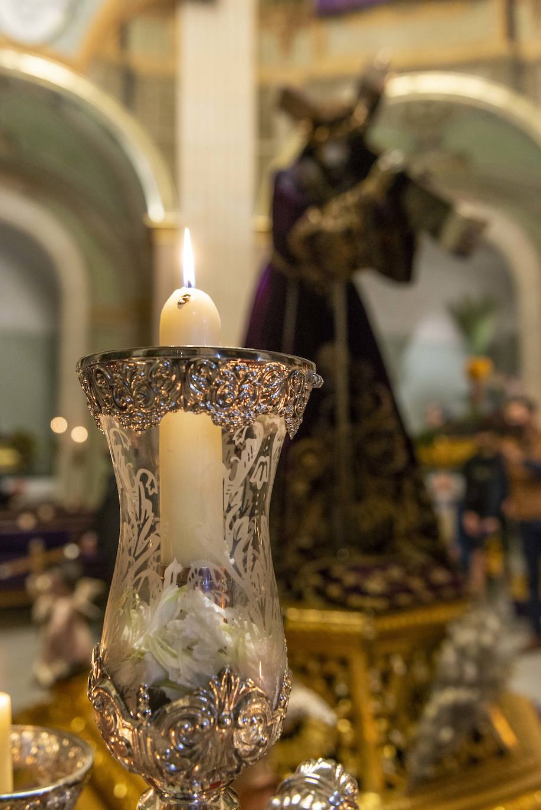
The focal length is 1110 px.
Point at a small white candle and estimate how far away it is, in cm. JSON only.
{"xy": [189, 437], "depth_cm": 68.0}
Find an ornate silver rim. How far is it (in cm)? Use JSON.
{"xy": [196, 385], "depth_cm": 65.9}
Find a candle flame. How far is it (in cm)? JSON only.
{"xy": [188, 261], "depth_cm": 72.4}
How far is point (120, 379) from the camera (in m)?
0.668
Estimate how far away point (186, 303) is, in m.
0.689
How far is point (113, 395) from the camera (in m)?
0.674
